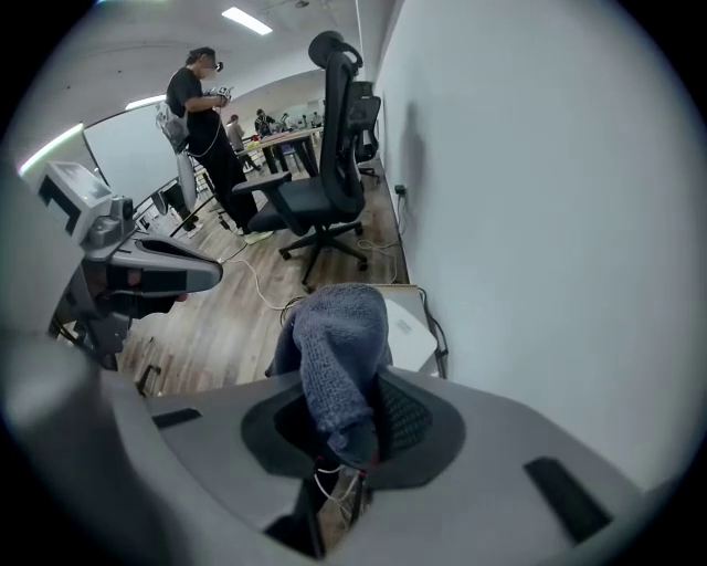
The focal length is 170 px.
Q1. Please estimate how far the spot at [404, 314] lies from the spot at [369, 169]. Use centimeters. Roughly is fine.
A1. I'd say 243 cm.

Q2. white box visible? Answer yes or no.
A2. yes

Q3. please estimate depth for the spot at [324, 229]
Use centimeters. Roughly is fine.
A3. It's roughly 103 cm from the lens.

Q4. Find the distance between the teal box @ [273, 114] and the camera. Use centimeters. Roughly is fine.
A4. This image doesn't seem to have a teal box in it.

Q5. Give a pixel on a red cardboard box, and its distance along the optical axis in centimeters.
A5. I can't see the red cardboard box here.

